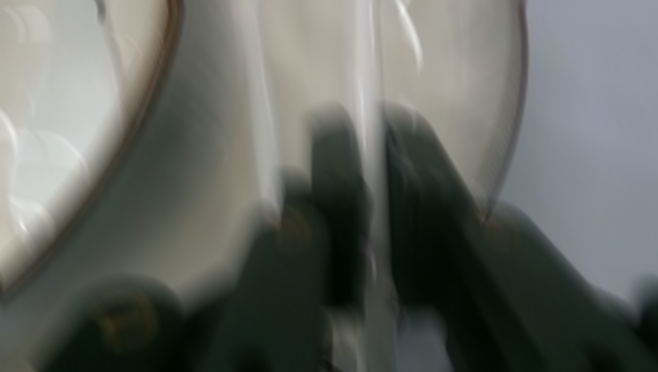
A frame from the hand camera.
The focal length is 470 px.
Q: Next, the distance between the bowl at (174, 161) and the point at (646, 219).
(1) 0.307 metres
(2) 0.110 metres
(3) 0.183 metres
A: (2)
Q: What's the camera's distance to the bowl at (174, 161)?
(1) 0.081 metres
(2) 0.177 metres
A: (1)
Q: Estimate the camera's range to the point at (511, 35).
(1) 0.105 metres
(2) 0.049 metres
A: (1)
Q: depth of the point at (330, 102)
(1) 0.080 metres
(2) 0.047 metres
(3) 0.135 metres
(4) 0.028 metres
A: (3)
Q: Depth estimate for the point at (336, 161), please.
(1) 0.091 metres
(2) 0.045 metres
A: (1)
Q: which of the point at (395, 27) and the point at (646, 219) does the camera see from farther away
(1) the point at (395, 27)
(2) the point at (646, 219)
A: (1)
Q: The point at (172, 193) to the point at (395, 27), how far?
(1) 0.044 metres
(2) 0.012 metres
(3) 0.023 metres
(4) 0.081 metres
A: (4)
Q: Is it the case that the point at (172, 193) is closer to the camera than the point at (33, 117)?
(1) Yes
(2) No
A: (1)
